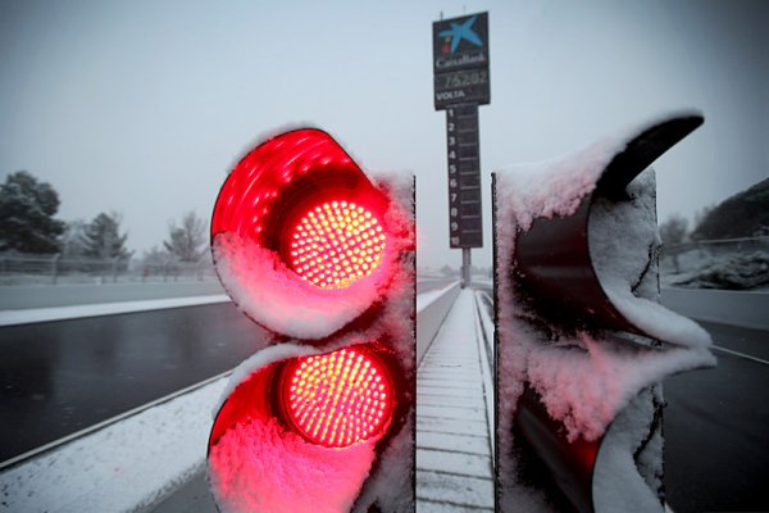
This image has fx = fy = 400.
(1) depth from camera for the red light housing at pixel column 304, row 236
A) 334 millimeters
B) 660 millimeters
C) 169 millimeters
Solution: B) 660 millimeters
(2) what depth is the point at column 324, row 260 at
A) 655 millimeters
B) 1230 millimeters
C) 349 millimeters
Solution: A) 655 millimeters
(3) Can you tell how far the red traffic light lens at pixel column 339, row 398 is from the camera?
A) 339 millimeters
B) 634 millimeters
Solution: B) 634 millimeters
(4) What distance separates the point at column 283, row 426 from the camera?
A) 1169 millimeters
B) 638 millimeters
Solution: B) 638 millimeters
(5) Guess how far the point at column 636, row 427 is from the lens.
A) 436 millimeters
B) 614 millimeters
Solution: B) 614 millimeters
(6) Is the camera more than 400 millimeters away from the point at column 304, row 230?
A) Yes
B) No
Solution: A) Yes
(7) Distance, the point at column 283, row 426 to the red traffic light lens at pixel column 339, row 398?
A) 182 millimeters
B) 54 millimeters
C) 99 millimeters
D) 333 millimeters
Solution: C) 99 millimeters
